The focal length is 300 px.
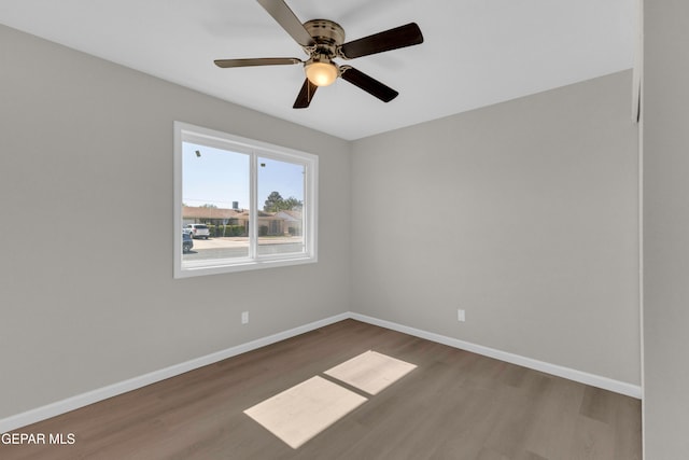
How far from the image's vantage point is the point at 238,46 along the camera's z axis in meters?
2.13

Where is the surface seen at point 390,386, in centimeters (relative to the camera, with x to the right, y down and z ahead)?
(39, 132, 252)

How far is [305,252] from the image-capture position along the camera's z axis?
12.9ft

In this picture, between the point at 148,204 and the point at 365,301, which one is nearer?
the point at 148,204

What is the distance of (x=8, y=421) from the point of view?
1910mm

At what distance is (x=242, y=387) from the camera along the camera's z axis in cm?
248

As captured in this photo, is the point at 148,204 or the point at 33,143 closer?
the point at 33,143

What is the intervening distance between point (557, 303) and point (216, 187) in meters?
3.42

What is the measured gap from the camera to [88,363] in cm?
222

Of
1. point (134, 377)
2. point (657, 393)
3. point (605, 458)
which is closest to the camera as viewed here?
point (657, 393)

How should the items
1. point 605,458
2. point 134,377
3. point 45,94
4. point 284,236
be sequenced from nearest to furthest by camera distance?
point 605,458 < point 45,94 < point 134,377 < point 284,236

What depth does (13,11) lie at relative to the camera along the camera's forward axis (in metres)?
1.79

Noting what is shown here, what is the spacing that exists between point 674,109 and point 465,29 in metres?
1.41

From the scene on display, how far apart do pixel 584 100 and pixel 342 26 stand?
2152 mm

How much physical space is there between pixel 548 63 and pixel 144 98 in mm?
3239

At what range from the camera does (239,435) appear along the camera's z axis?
1908mm

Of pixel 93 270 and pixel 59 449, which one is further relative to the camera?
pixel 93 270

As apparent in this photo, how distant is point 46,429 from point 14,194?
1.55 metres

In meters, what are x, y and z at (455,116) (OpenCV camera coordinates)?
(1.24, -1.26, 3.31)

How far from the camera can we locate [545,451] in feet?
5.84

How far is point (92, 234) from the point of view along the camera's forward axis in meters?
2.23

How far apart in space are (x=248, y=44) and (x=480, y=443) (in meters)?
3.07

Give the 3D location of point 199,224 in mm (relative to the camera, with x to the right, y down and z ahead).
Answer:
(-1429, -53, 2939)
